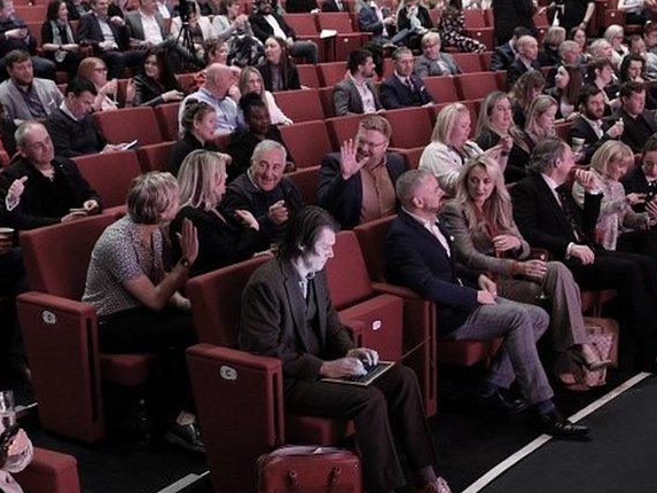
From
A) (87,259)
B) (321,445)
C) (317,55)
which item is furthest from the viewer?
(317,55)

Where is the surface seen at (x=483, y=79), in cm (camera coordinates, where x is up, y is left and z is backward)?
(114, -106, -790)

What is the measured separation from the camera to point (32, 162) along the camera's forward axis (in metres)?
4.50

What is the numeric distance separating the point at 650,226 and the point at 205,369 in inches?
96.9

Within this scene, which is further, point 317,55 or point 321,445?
point 317,55

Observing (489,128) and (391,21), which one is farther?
(391,21)

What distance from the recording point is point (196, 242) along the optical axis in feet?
12.7

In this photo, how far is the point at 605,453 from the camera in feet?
12.7

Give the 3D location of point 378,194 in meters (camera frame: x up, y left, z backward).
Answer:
(0.22, -0.21, -4.88)

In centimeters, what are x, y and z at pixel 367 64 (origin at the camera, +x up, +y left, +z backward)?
(109, -23, -693)

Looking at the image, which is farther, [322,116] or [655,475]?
[322,116]

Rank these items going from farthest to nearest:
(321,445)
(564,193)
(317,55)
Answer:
(317,55) > (564,193) > (321,445)

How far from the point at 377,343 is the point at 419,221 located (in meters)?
0.50

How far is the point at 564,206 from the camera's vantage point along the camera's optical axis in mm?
4865

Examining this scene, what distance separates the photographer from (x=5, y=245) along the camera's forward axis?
3999 millimetres

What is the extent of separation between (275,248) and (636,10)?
8317 millimetres

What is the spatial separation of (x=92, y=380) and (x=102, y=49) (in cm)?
454

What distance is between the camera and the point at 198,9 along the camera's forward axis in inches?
333

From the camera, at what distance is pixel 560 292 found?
4343 millimetres

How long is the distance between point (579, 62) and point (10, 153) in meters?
4.30

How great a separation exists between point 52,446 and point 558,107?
4.38 metres

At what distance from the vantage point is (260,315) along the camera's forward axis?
3.37 m

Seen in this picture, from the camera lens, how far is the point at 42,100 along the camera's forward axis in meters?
6.05
